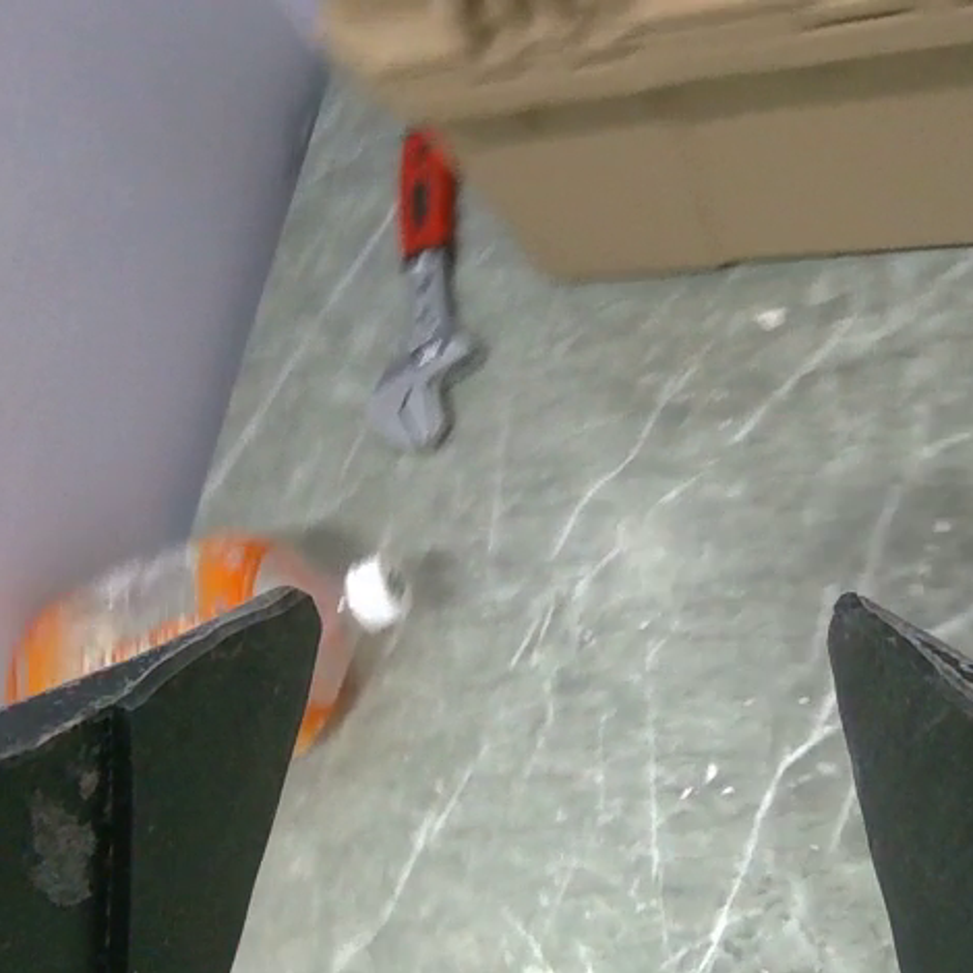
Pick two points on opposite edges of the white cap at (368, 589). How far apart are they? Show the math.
True size ≈ 3.3 cm
Opposite edges: (349, 569), (400, 621)
Size in pixels = sqrt((400 - 349)^2 + (621 - 569)^2) = 73 px
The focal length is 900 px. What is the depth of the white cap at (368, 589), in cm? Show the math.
Distance from the camera = focal length * true size / size in pixels = 900 * 3.3 / 73 = 40.7 cm
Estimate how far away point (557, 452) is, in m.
0.456
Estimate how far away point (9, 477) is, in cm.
43.2
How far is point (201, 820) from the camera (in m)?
0.107
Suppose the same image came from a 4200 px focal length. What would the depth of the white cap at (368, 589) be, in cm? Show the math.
Distance from the camera = focal length * true size / size in pixels = 4200 * 3.3 / 73 = 189.9 cm
